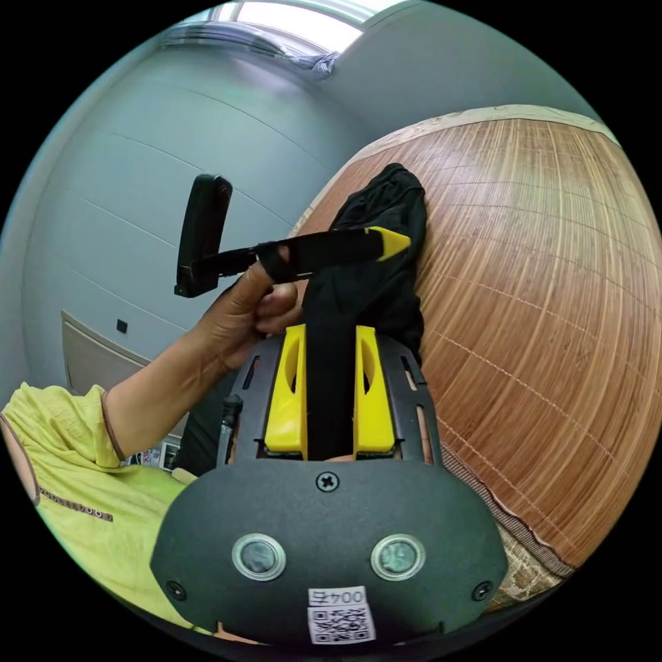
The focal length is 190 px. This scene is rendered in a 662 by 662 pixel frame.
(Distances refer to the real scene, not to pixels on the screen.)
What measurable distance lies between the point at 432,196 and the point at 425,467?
12.78 inches

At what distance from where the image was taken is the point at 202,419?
0.341 metres

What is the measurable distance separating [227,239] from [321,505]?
134.5 centimetres

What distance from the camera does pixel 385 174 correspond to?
27.2 cm

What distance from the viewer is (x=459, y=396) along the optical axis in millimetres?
122

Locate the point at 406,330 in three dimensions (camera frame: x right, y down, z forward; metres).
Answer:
(0.066, -0.005, 0.164)

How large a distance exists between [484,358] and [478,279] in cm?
7.3

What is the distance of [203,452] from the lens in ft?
0.972

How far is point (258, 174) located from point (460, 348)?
4.550 ft

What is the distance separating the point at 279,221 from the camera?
3.606ft

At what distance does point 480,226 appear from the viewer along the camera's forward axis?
0.491 ft

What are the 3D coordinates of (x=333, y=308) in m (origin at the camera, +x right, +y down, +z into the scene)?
(0.001, -0.039, 0.268)

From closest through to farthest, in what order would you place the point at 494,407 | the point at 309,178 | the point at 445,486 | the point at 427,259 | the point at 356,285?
the point at 445,486
the point at 494,407
the point at 427,259
the point at 356,285
the point at 309,178

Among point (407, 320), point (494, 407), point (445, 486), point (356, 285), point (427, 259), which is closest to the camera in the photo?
point (445, 486)

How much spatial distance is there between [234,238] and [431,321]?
4.173ft

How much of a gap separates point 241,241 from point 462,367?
1312mm

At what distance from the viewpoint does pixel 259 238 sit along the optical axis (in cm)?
109.9

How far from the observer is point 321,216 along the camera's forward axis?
1.775 feet

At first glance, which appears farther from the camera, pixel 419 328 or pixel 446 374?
pixel 419 328

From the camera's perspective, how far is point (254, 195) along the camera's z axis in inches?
37.54

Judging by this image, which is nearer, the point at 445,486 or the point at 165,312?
the point at 445,486

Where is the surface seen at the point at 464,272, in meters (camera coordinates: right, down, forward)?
(0.127, -0.061, 0.153)

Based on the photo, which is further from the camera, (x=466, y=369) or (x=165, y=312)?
(x=165, y=312)
